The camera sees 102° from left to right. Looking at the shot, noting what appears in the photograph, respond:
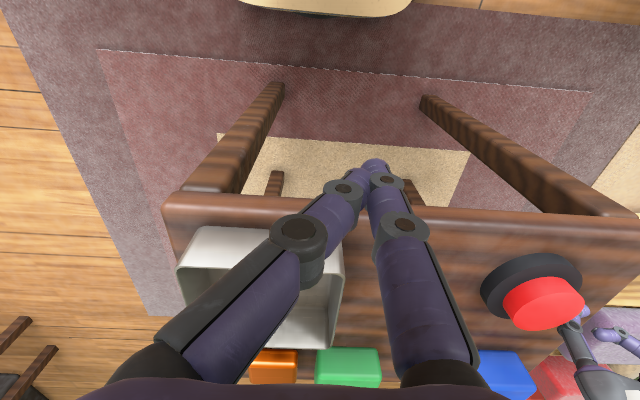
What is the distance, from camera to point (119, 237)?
4.264 feet

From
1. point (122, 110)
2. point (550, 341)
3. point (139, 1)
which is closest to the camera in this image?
point (550, 341)

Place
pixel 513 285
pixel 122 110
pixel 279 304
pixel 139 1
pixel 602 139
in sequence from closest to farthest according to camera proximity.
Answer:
1. pixel 279 304
2. pixel 513 285
3. pixel 139 1
4. pixel 122 110
5. pixel 602 139

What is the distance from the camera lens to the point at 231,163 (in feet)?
1.215

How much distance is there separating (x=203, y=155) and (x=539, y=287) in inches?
42.31

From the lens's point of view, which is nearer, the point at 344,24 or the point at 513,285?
the point at 513,285

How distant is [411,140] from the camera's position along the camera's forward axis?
3.345 ft

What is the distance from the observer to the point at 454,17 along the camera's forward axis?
2.657ft

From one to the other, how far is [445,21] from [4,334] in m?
2.797

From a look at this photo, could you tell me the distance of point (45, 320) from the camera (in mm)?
1722

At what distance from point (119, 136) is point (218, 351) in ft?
4.108

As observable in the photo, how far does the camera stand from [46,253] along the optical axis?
138.5 cm

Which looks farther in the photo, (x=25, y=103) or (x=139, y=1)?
(x=25, y=103)

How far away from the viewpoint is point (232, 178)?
350mm

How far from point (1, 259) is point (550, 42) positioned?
265.8 cm

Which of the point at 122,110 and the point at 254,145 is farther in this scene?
the point at 122,110

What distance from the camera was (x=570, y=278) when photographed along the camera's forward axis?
0.309 m

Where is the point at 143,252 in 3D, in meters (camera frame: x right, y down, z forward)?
(-0.917, 0.273, 1.358)

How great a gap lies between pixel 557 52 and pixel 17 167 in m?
2.107

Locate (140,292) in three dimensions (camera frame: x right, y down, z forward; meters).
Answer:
(-1.056, 0.544, 1.538)

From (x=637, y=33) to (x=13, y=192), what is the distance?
2.466 meters

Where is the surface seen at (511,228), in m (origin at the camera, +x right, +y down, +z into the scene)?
(0.217, 0.032, 0.296)

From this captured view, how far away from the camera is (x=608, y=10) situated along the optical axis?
81.9cm
